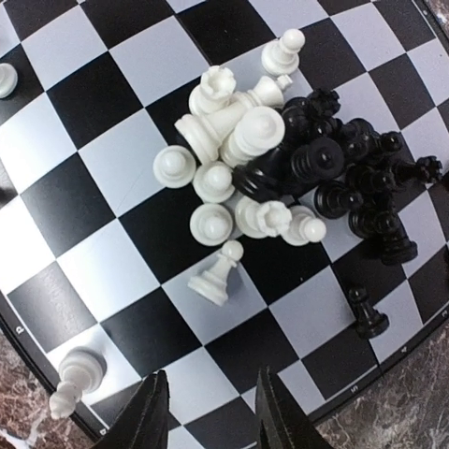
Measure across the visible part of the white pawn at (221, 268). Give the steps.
Actual size ≈ 2.4 cm
Edge pixels: (204, 297), (238, 242)
Size in pixels = √((238 - 204)² + (297 - 242)²) = 65 px
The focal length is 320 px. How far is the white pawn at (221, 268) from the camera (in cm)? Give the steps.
Distance from the camera = focal length × actual size / size in pixels = 320 × 2.4 / 65 = 11.8 cm
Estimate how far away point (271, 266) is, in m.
0.128
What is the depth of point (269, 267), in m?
0.128
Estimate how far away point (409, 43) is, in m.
0.126
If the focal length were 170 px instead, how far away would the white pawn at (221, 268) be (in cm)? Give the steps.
Distance from the camera = focal length × actual size / size in pixels = 170 × 2.4 / 65 = 6.3 cm
